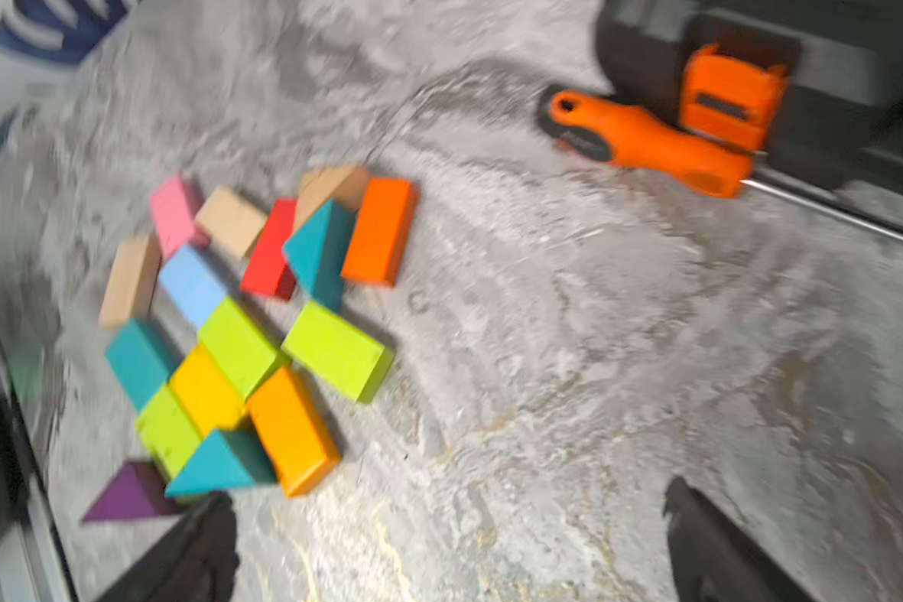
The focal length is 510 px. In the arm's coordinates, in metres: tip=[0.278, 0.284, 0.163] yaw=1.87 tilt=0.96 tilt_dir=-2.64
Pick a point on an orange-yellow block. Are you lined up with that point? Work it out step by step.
Orange-yellow block: at (382, 227)
Spot straight below the gripper: (554, 514)
Error right in the image ~ -0.089 m
Error up in the image ~ 0.140 m
Image right, in the arm's axes = (cos(yaw), sin(yaw)) = (cos(1.87), sin(1.87)) = (-0.295, 0.956)
Image up, in the arm's axes = (-sin(yaw), cos(yaw)) = (-0.956, -0.295)
Move = error right * image right + error up * image up = -0.089 * (-0.295, 0.956) + 0.140 * (-0.956, -0.295) = (-0.108, -0.126) m
New position = tip + move = (0.278, 0.284) + (-0.108, -0.126) = (0.170, 0.158) m
Length of the move = sqrt((-0.108)**2 + (-0.126)**2) = 0.166 m
Lined up (within 0.02 m)? 0.166 >= 0.02, so no
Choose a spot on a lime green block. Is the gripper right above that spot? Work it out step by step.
Lime green block: at (332, 348)
Spot straight below the gripper: (554, 514)
Error right in the image ~ -0.115 m
Error up in the image ~ 0.075 m
Image right, in the arm's axes = (cos(yaw), sin(yaw)) = (cos(1.87), sin(1.87)) = (-0.295, 0.956)
Image up, in the arm's axes = (-sin(yaw), cos(yaw)) = (-0.956, -0.295)
Move = error right * image right + error up * image up = -0.115 * (-0.295, 0.956) + 0.075 * (-0.956, -0.295) = (-0.038, -0.132) m
New position = tip + move = (0.278, 0.284) + (-0.038, -0.132) = (0.240, 0.152) m
Length of the move = sqrt((-0.038)**2 + (-0.132)**2) = 0.137 m
Lined up (within 0.02 m)? 0.137 >= 0.02, so no
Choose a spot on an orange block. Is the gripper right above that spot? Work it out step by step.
Orange block: at (290, 427)
Spot straight below the gripper: (554, 514)
Error right in the image ~ -0.135 m
Error up in the image ~ 0.037 m
Image right, in the arm's axes = (cos(yaw), sin(yaw)) = (cos(1.87), sin(1.87)) = (-0.295, 0.956)
Image up, in the arm's axes = (-sin(yaw), cos(yaw)) = (-0.956, -0.295)
Move = error right * image right + error up * image up = -0.135 * (-0.295, 0.956) + 0.037 * (-0.956, -0.295) = (0.004, -0.140) m
New position = tip + move = (0.278, 0.284) + (0.004, -0.140) = (0.282, 0.144) m
Length of the move = sqrt(0.004**2 + (-0.140)**2) = 0.140 m
Lined up (within 0.02 m)? 0.140 >= 0.02, so no
